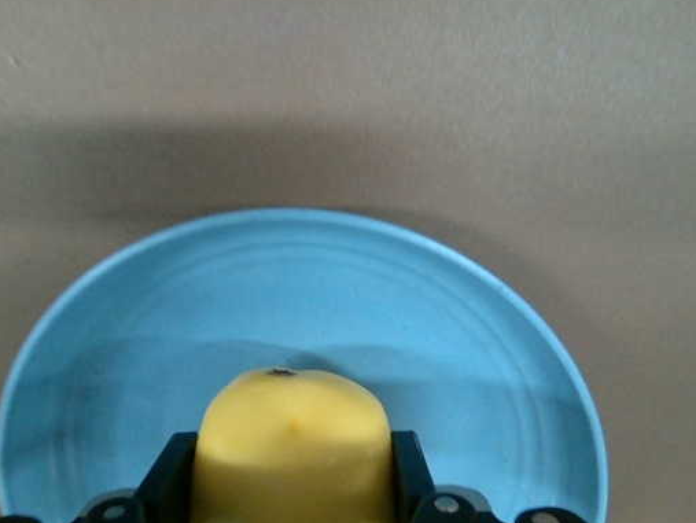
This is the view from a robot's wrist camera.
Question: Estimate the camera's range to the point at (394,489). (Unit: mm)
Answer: Along the camera's viewing axis, the point at (394,489) is 144 millimetres out.

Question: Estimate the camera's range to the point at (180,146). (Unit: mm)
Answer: Along the camera's viewing axis, the point at (180,146) is 168 millimetres out.

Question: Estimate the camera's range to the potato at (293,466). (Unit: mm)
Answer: Along the camera's viewing axis, the potato at (293,466) is 133 millimetres out.

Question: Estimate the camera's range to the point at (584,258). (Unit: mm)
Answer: Along the camera's viewing axis, the point at (584,258) is 174 millimetres out.

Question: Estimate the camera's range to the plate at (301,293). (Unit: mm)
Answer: Along the camera's viewing axis, the plate at (301,293) is 172 millimetres out.

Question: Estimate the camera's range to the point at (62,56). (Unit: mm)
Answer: Along the camera's viewing axis, the point at (62,56) is 161 millimetres out.

